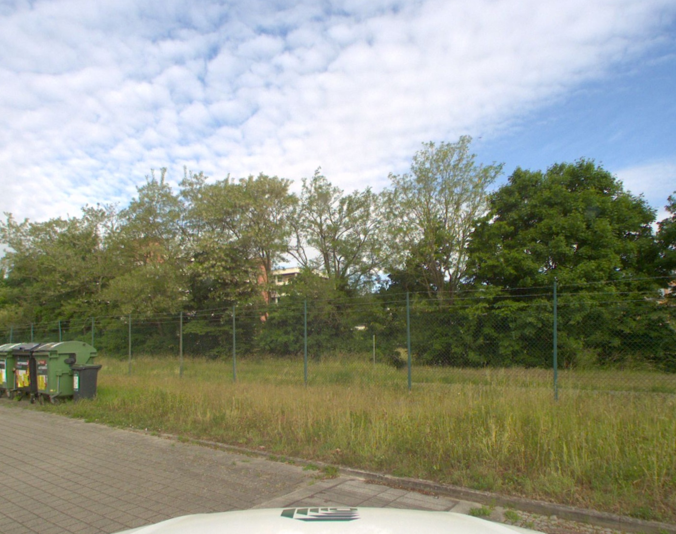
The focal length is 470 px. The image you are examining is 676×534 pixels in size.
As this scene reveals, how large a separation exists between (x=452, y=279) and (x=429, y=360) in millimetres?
4634

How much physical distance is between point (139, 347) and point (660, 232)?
117 ft

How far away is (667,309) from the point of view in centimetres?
1951

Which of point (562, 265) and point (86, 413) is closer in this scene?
point (86, 413)

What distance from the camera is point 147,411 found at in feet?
27.5

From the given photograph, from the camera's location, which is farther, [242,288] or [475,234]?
[242,288]

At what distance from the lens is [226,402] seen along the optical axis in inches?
340

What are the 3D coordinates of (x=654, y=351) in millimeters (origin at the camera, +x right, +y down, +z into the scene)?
(12610, 3427, 19191)

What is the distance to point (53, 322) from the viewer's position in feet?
147

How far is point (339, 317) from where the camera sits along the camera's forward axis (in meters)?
25.1

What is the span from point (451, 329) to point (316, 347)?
8.05 meters

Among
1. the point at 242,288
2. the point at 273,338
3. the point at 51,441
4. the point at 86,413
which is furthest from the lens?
the point at 242,288

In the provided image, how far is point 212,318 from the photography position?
32273mm

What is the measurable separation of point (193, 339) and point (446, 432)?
31.8 meters

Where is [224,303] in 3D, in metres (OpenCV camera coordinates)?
(-8.25, 2.65, 33.07)

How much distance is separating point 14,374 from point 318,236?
2056 centimetres

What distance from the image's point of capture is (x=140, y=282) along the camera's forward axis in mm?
31218

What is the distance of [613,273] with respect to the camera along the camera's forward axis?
66.8 feet

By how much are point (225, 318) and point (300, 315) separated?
6.78 meters

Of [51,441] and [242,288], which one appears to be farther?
[242,288]

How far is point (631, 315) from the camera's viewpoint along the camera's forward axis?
64.5ft

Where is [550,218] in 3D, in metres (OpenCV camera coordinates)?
(9.01, -1.91, 21.09)

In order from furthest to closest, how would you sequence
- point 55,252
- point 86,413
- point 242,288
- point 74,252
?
point 74,252 > point 55,252 > point 242,288 > point 86,413
